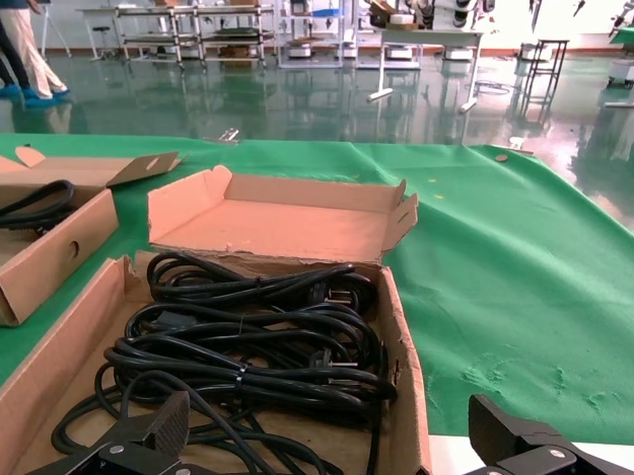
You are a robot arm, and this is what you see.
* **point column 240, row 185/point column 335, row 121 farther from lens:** Point column 335, row 121.
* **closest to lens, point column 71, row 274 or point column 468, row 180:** Point column 71, row 274.
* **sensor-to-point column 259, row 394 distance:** 25.2 cm.
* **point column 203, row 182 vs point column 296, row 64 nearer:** Point column 203, row 182.
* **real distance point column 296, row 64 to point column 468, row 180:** 458.5 cm.
